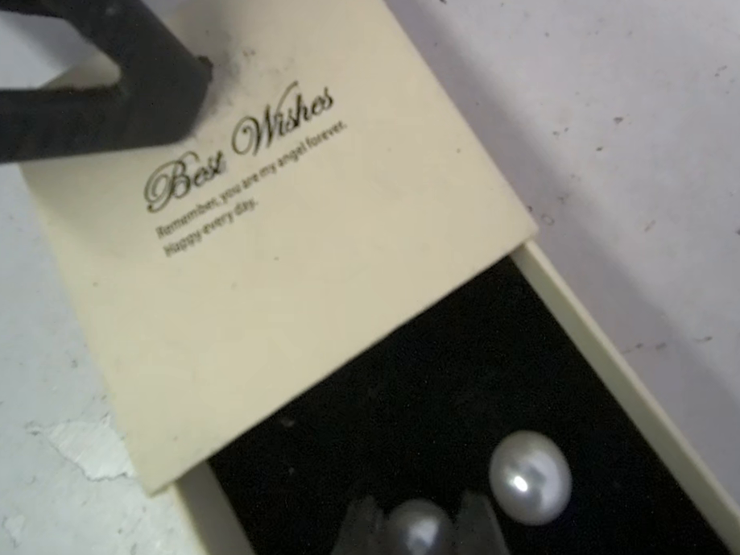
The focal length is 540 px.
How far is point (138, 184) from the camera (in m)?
0.108
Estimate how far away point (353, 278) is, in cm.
10.2
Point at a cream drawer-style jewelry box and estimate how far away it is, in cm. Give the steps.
Location: (334, 319)
Opposite edges: (194, 524), (554, 269)
Apparent size = sqrt((554 - 194)^2 + (524 - 269)^2) = 441 px
Physical size ≈ 8.3 cm
Distance from the camera = focal length * physical size / apparent size = 540 * 8.3 / 441 = 10.2 cm
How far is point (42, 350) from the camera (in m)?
0.133
